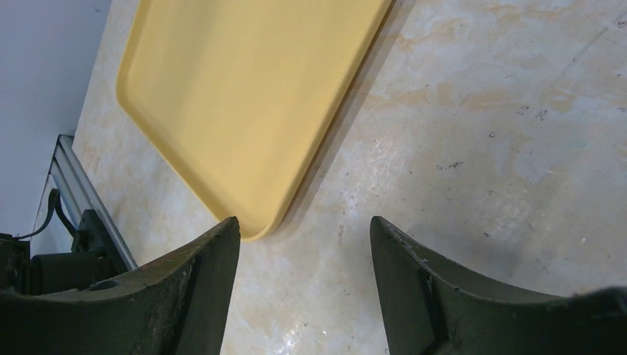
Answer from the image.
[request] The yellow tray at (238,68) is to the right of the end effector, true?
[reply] no
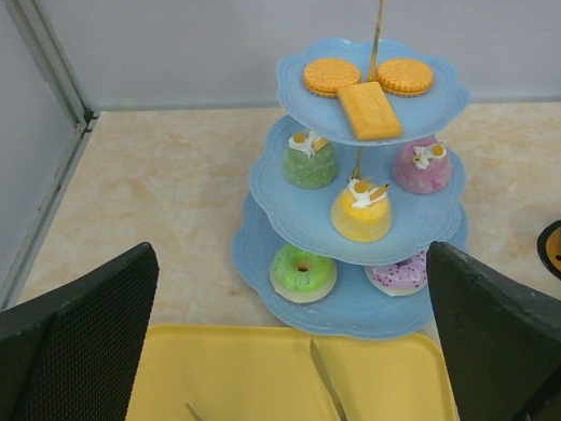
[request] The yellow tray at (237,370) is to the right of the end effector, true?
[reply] no
